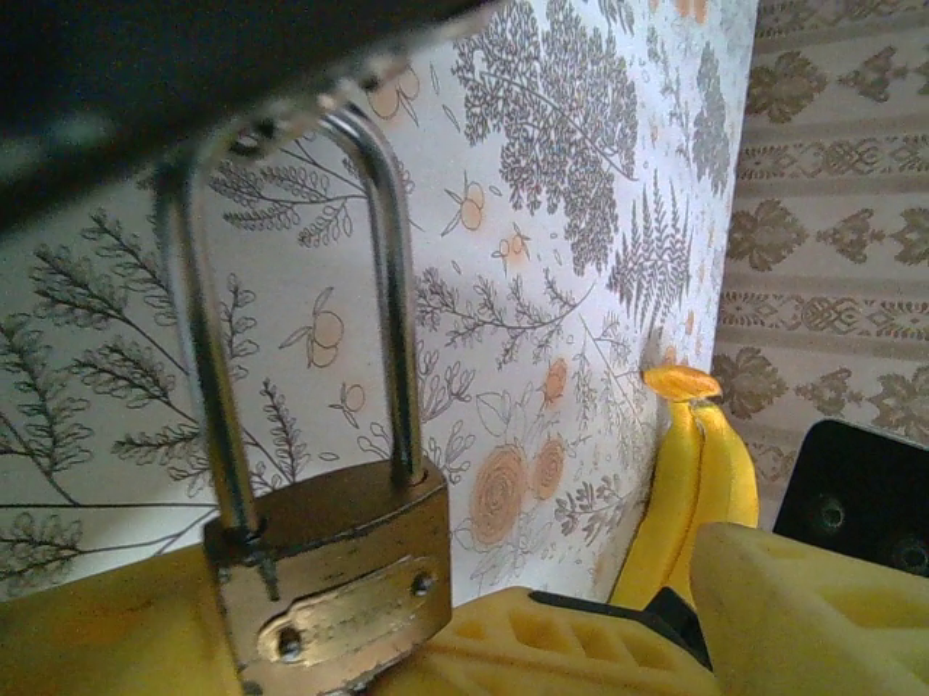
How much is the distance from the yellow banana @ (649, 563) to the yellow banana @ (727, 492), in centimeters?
6.5 centimetres.
